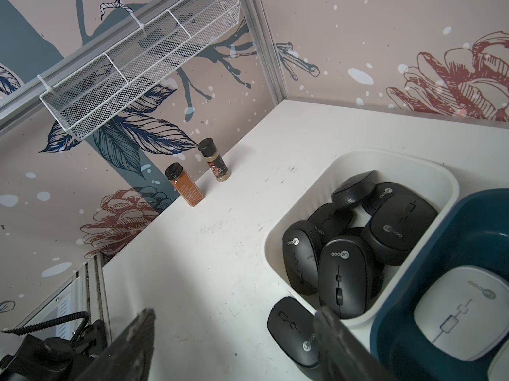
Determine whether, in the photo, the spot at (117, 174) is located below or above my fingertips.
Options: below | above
above
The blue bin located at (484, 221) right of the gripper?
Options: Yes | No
Yes
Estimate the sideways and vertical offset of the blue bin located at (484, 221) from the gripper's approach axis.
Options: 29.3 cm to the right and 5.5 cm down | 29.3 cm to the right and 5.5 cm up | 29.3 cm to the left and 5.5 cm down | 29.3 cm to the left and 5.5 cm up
29.3 cm to the right and 5.5 cm down
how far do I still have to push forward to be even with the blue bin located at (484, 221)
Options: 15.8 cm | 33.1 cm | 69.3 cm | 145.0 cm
15.8 cm
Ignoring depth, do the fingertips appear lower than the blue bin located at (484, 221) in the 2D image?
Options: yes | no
yes
